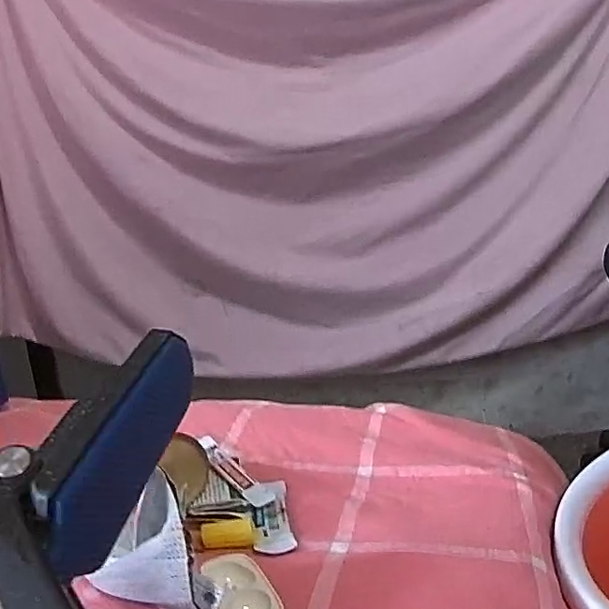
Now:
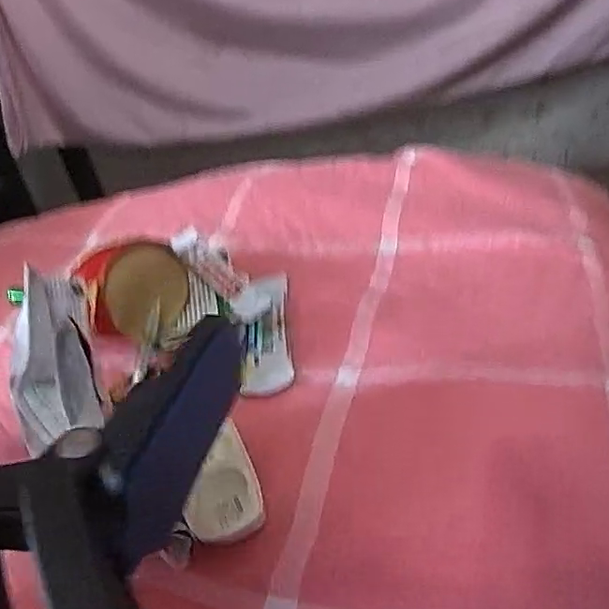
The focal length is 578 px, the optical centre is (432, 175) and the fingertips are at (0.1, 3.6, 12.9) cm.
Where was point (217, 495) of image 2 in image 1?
[242, 604]
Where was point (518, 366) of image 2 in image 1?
[468, 547]
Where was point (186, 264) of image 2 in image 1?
[207, 461]
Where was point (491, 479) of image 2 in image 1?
out of view
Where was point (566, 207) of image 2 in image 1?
[507, 452]
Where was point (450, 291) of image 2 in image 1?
[414, 501]
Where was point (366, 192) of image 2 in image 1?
[346, 432]
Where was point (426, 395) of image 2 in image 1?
[399, 560]
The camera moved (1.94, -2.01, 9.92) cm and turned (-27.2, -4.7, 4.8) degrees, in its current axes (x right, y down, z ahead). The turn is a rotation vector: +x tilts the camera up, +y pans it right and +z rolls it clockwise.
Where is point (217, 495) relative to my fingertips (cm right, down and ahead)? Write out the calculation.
Match in image 1: (242, 604)
Lens distortion: too large to triangulate
Estimated depth: about 15.4 cm
Right of the camera: about -6.8 cm
Down from the camera: about 10.2 cm
From the fingertips = (right, down, depth) - fingertips = (-6.8, 10.2, 15.4) - (0.1, 3.6, 12.9) = (-6.9, 6.6, 2.5) cm
If I closed now, would that point be between the fingertips? no
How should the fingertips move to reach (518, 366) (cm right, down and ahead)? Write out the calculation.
Match in image 1: (468, 547)
Lens distortion: too large to triangulate
Estimated depth: about 21.2 cm
Right of the camera: about 3.3 cm
Down from the camera: about 7.3 cm
From the fingertips = (right, down, depth) - fingertips = (3.3, 7.3, 21.2) - (0.1, 3.6, 12.9) = (3.2, 3.7, 8.3) cm
If I closed now, would that point be between the fingertips? no
